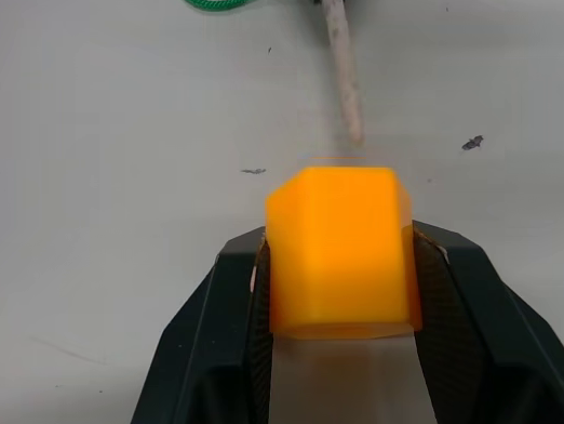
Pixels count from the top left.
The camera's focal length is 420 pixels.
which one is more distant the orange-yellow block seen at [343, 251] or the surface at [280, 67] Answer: Out of the orange-yellow block seen at [343, 251] and the surface at [280, 67], the one further from the camera is the surface at [280, 67].
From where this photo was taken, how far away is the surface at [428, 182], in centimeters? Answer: The camera is separated from the surface at [428, 182] by 10.5 centimeters.
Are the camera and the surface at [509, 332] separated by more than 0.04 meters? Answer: Yes.
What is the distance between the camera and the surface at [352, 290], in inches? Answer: The distance between the lens and the surface at [352, 290] is 2.9 inches.
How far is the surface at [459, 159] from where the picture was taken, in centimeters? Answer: From the viewpoint of this photo, the surface at [459, 159] is 10.8 centimeters away.
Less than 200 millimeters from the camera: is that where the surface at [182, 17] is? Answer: Yes.
